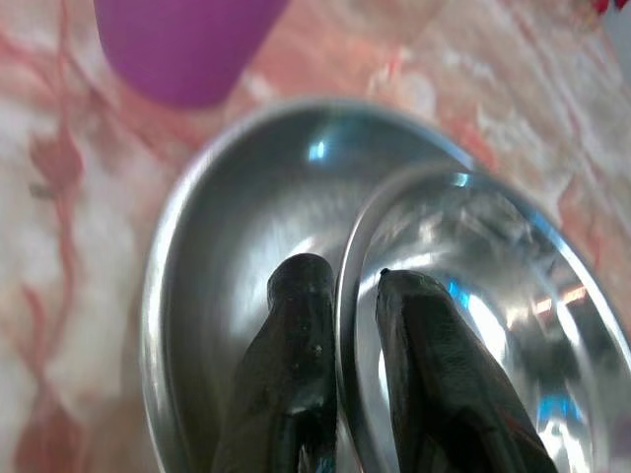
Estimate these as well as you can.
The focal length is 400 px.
1. Please tell me whether pixel x=124, y=68 or pixel x=152, y=285 is farther from the camera.
Pixel x=124, y=68
2. how far apart pixel x=229, y=49 and pixel x=7, y=403
Answer in centimeters. No need to be exact.
12cm
3. please estimate depth for pixel x=7, y=403
Answer in centimeters. No need to be exact.
10cm
4. Which is further into the scene, pixel x=628, y=324 or pixel x=229, y=49?
Pixel x=628, y=324
5. distance camera pixel x=96, y=442
Answer in centimeters. No need to be exact.
11cm
